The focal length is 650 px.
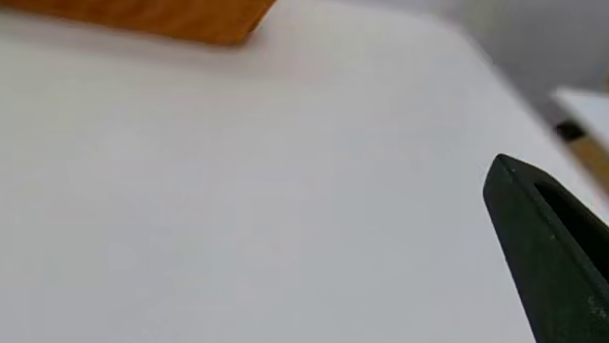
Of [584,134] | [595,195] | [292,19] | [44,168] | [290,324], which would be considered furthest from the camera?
[584,134]

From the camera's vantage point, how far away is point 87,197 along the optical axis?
29.7 centimetres

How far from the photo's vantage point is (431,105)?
0.510 m

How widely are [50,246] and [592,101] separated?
1.238 meters

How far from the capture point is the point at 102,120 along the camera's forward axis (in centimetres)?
35.8

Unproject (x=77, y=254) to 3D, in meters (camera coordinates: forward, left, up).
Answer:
(0.264, 0.096, -0.035)

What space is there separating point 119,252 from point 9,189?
0.209 feet

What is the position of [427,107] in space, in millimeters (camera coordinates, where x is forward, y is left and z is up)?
(504, -86, 45)

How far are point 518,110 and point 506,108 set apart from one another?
1.0 centimetres

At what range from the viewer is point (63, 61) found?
1.329 ft

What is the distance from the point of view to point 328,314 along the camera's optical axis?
0.927ft

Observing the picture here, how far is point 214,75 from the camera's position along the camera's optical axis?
17.77 inches

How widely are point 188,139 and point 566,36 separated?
4.442 feet

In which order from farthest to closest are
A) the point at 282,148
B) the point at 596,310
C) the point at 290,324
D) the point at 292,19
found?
the point at 292,19 > the point at 282,148 > the point at 290,324 > the point at 596,310

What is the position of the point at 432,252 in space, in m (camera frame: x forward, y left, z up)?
(0.347, -0.062, -0.041)

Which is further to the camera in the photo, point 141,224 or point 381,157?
point 381,157

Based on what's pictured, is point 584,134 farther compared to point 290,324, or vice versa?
point 584,134

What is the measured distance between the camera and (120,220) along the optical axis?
0.292m

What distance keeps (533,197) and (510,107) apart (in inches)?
17.70

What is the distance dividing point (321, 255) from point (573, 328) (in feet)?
0.703

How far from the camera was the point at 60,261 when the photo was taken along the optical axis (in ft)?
0.843

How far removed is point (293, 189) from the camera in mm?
359

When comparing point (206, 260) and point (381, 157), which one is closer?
point (206, 260)
